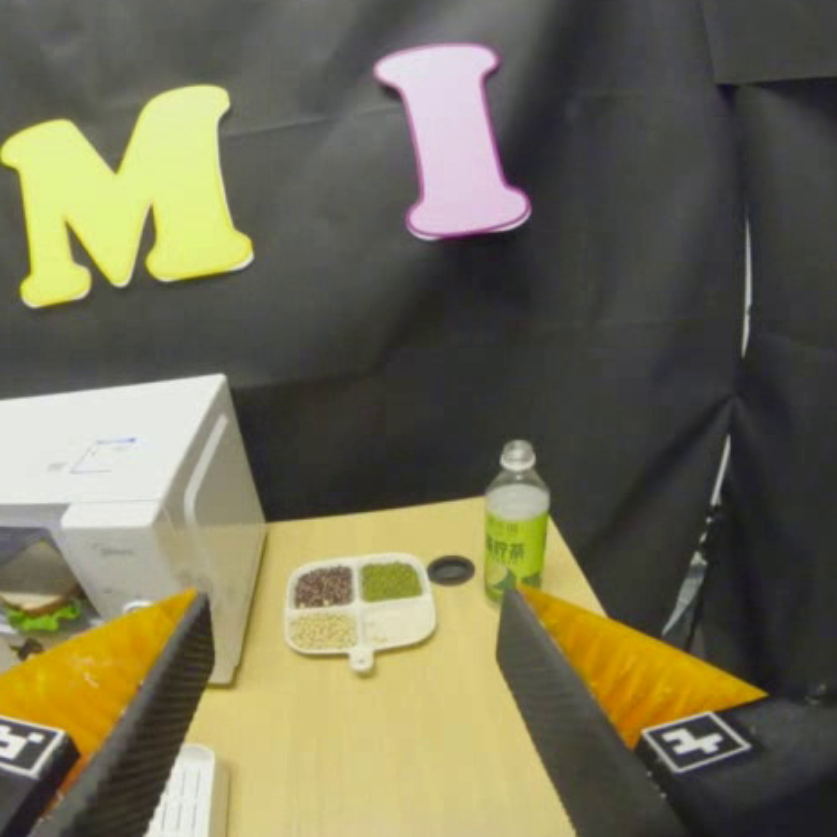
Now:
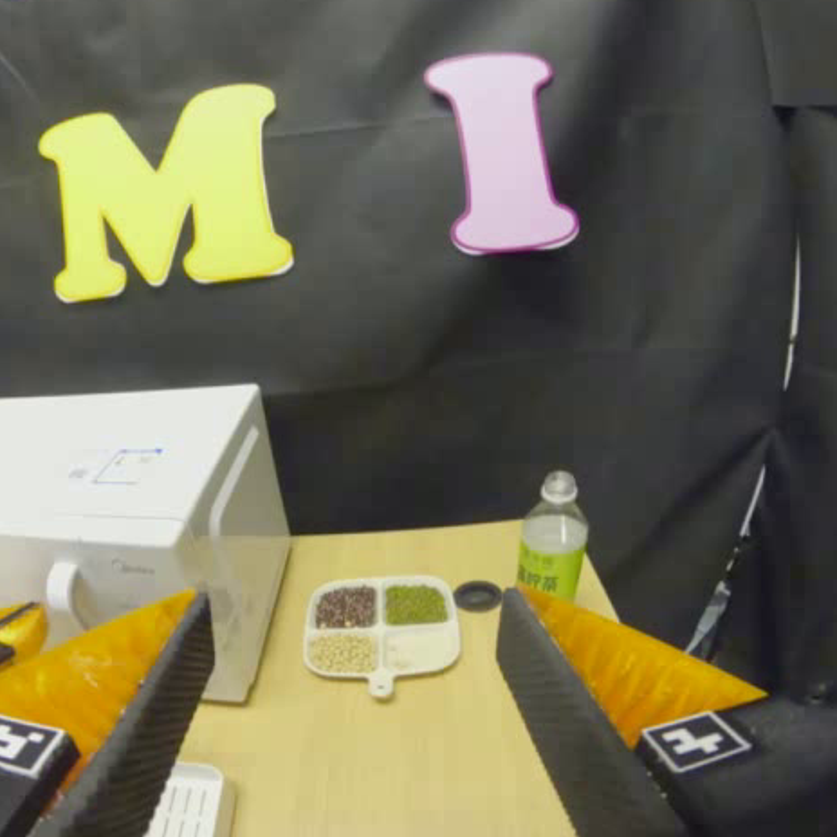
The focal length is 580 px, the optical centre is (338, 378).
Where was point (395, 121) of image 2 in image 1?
[348, 115]
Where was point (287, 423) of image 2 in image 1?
[256, 413]
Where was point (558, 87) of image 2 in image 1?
[505, 75]
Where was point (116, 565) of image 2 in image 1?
[96, 549]
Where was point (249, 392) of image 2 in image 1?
[216, 382]
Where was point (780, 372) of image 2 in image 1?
[737, 341]
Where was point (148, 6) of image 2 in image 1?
[104, 13]
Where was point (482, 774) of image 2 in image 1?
[469, 743]
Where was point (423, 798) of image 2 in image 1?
[413, 769]
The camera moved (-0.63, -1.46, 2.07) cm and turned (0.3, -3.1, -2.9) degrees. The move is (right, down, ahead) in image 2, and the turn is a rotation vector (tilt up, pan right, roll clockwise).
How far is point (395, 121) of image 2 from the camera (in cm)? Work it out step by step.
Same point in image 1: (348, 115)
Lens distortion: too large to triangulate
Estimated depth: about 68.4 cm
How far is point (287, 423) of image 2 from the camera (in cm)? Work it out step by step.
Same point in image 1: (256, 413)
Lens distortion: small
With the camera's turn undone = (256, 413) rotated by (-0.3, 3.1, 2.9) degrees = (286, 412)
Parallax in y = 412 - 423 = -11 px
Pixels from centre = 412 - 378 = 34 px
Depth = (focal length * move down - pixels from centre * move ahead) / parallax = (580 * (-1.46) - 34 * 2.07) / (-11) = (-846.8 - 70.38) / (-11) = -917.18 / (-11) = 83.4 cm
